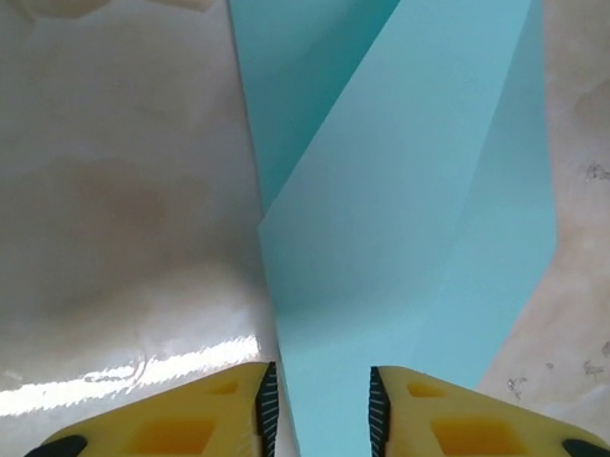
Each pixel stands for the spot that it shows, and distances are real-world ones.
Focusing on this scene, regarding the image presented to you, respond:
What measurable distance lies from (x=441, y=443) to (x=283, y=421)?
7.8cm

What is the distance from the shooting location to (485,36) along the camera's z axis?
10.6cm

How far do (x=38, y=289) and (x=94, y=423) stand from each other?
2.04 inches

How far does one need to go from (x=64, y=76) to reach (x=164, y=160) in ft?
0.086

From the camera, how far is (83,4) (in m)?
0.100

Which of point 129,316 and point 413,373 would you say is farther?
point 129,316

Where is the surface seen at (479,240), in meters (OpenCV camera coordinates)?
(0.054, 0.004, 0.150)

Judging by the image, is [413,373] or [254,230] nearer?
[413,373]

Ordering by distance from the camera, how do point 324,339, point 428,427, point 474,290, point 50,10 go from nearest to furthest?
point 428,427 < point 50,10 < point 324,339 < point 474,290

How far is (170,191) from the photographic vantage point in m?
0.115

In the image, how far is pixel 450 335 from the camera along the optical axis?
6.07 inches

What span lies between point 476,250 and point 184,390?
10.3 centimetres

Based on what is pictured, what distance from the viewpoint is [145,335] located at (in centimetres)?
12.0

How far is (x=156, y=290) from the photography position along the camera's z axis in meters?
0.119

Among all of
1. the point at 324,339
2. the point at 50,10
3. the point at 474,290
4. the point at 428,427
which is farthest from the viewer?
the point at 474,290

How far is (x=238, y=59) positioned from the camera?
0.113 metres

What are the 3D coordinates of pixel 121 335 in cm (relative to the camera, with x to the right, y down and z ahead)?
(-4.3, 2.5, 11.8)

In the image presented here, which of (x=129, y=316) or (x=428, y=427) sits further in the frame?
(x=129, y=316)

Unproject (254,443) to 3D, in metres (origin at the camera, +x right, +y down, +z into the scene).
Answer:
(-0.008, 0.033, 0.076)

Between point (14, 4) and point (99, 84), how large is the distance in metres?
0.021

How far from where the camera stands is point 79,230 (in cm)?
11.0

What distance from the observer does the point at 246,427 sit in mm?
70

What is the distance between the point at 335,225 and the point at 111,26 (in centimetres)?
6.4
